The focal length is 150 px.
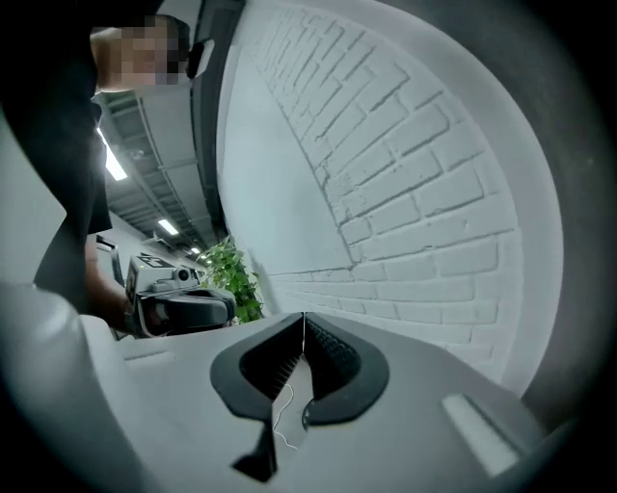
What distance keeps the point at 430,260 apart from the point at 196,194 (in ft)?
11.035

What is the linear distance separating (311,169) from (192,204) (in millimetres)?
3271

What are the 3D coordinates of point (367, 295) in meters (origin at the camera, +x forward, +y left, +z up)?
(0.419, -0.183, -0.159)

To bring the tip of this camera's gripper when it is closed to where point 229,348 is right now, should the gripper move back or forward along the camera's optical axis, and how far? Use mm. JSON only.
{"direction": "back", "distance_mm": 48}

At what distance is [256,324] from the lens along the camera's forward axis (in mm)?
84

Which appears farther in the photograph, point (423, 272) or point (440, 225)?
point (423, 272)

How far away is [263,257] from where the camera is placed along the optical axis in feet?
4.008

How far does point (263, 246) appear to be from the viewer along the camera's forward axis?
1.112 meters

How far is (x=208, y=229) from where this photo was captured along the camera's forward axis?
13.113ft

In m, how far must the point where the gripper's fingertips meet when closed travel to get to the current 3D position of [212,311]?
0.092

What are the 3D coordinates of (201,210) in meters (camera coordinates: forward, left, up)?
(2.918, 2.485, 0.777)

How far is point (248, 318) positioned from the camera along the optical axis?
1.338 m

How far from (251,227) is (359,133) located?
1.180 metres

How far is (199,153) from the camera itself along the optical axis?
172.2 centimetres

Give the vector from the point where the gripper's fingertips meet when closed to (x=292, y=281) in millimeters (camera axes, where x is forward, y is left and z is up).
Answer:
(762, 91, -179)

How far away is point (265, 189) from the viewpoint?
2.510ft

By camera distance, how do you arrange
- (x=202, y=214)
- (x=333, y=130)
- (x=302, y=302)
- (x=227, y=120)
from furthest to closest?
(x=202, y=214)
(x=227, y=120)
(x=302, y=302)
(x=333, y=130)

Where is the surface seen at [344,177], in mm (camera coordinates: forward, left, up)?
(356, -94, 173)

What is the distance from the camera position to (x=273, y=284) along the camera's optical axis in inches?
48.92

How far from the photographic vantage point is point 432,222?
0.748ft

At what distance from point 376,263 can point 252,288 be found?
1.406 m

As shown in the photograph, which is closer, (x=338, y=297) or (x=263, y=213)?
(x=338, y=297)

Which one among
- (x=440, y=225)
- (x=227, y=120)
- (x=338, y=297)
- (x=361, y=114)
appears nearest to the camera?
(x=440, y=225)

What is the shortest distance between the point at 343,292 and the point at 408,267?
269 millimetres

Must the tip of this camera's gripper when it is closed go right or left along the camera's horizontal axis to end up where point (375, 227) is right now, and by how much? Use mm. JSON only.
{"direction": "right", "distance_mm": 170}

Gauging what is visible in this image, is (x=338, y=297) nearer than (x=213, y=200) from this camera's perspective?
Yes

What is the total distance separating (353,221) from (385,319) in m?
0.312
